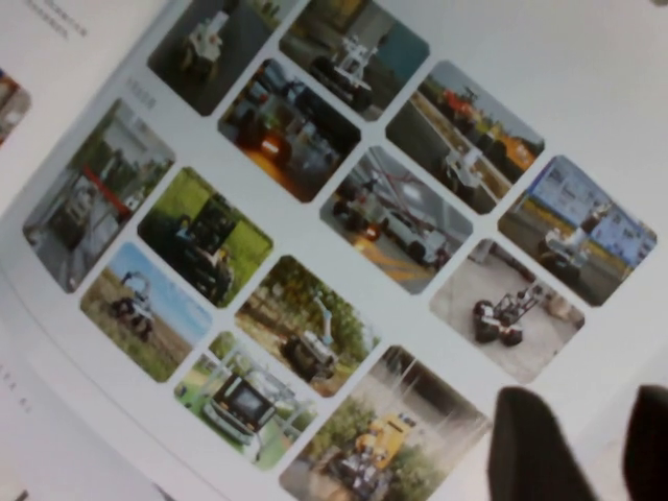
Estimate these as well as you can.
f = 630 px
Prompt: Depth reading at the surface at 619,158?
[1] 1428 mm
[2] 183 mm
[3] 363 mm
[4] 720 mm
Response: [2]

Prompt: Tell me the distance between the camera and the surface at 578,141.
[1] 335 mm
[2] 183 mm
Response: [2]

Prompt: Please compute the straight-line distance between the surface at 527,98 and the surface at 420,475.
[1] 426 mm
[2] 222 mm
[3] 116 mm
[4] 819 mm
Response: [3]

Prompt: i need the depth for the surface at 305,24
[1] 193 mm
[2] 51 mm
[3] 99 mm
[4] 375 mm
Response: [1]

Prompt: What's the distance from my viewpoint to the surface at 420,475?
[1] 192 mm
[2] 346 mm
[3] 622 mm
Response: [1]

Prompt: Depth estimate for the surface at 358,284, please.
[1] 189 mm
[2] 265 mm
Response: [1]

Prompt: how far away is the surface at 527,98 from the camera in this shot
[1] 635 mm
[2] 183 mm
[3] 341 mm
[4] 1181 mm
Response: [2]

Prompt: Is the surface at 325,353 out past 450 mm from the camera?
[1] No
[2] Yes
Response: [1]

